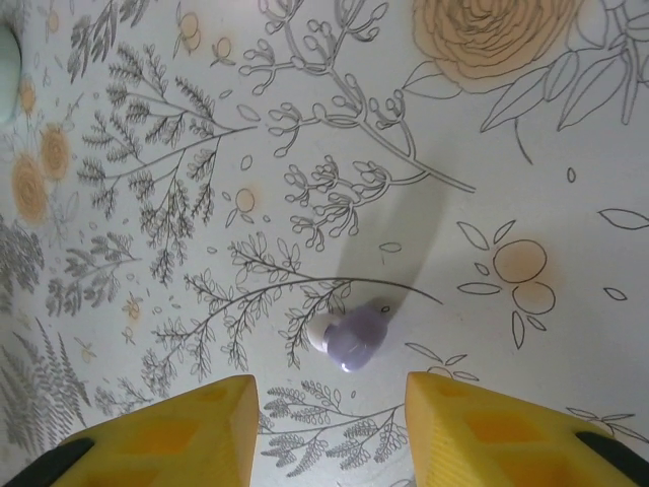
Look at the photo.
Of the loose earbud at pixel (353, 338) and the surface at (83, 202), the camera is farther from the surface at (83, 202).
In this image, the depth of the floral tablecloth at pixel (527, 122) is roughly 0.096 meters.
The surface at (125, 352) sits 0.207 meters from the camera.
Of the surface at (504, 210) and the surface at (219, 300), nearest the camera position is the surface at (504, 210).
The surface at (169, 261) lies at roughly 0.175 meters from the camera.
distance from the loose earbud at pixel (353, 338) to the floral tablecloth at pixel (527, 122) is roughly 0.073 meters
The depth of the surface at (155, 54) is 0.160 meters.
